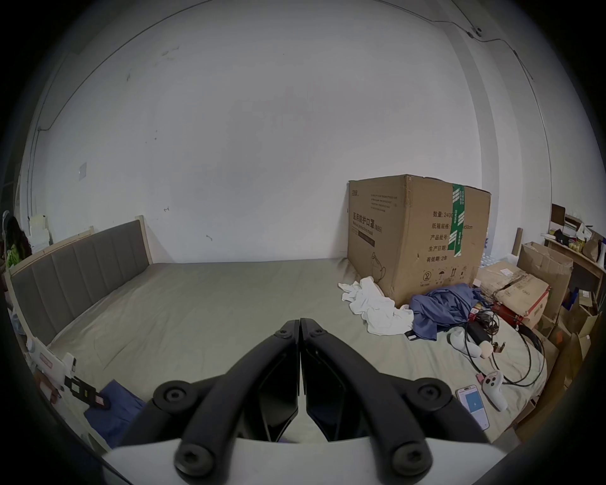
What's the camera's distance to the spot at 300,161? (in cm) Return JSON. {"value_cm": 100.2}
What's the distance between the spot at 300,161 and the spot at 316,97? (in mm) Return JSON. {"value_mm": 451}
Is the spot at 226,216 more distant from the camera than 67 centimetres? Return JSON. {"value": true}
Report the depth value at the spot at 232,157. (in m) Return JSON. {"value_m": 0.967}
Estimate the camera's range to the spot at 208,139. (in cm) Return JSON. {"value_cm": 91.6}
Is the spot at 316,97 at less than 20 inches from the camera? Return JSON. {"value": false}
